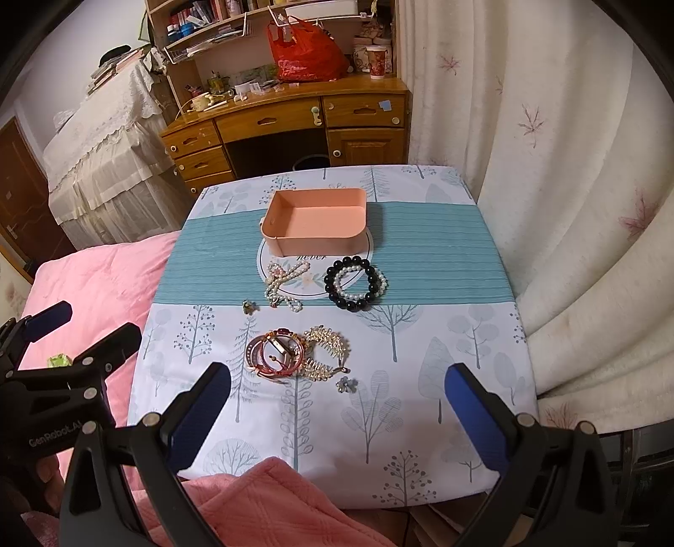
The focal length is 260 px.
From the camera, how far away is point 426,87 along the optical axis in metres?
0.53

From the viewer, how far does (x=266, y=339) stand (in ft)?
1.17

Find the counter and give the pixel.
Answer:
(485, 269)

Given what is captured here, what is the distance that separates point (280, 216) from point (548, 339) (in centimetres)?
50.1

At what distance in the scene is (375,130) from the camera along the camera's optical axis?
0.93m

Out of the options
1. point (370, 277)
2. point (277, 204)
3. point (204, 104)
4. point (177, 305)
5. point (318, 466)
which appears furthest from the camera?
point (204, 104)

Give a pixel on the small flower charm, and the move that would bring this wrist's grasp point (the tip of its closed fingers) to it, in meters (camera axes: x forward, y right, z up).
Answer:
(346, 384), offset (0.189, 0.010, -0.086)

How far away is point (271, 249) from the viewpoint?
16.84 inches

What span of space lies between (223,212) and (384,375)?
0.48m

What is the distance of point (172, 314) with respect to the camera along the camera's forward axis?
402 millimetres

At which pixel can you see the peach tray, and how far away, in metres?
[314,246], 0.410 metres

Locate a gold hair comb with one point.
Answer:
(327, 347)

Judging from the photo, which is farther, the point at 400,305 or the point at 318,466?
the point at 400,305

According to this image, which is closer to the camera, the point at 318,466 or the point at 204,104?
the point at 318,466

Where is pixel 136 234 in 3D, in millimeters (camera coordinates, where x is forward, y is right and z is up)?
(1325, -1369, 380)

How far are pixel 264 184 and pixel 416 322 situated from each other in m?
0.47

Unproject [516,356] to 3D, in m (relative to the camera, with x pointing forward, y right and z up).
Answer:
(0.304, 0.263, -0.098)

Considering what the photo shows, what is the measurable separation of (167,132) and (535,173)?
1.41 m

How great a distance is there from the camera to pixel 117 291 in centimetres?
61.8

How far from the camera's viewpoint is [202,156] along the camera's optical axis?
40.82 inches

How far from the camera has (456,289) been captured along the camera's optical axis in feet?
1.22
